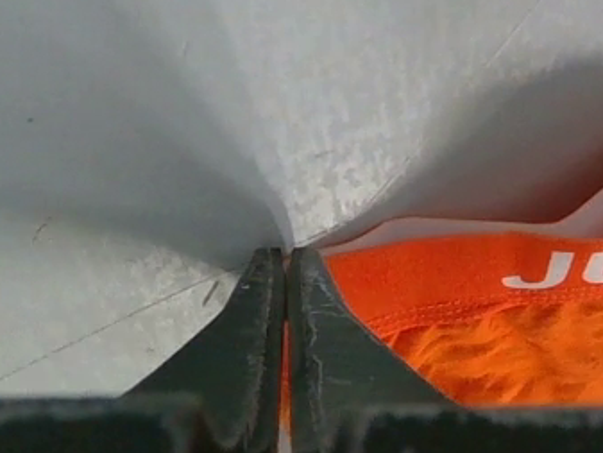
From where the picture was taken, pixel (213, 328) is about 102 millimeters away.
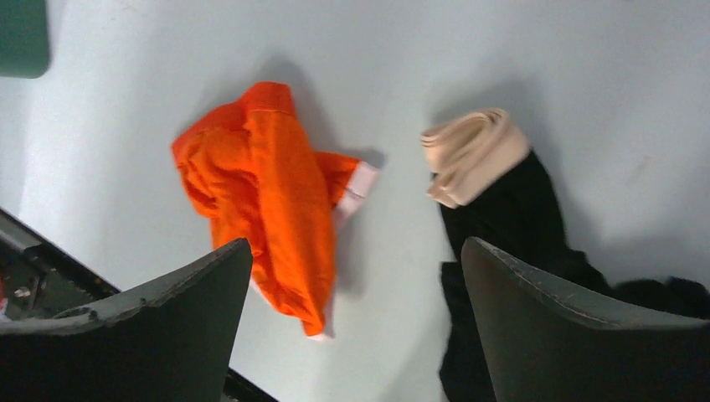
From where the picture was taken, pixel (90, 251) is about 440 millimeters away.
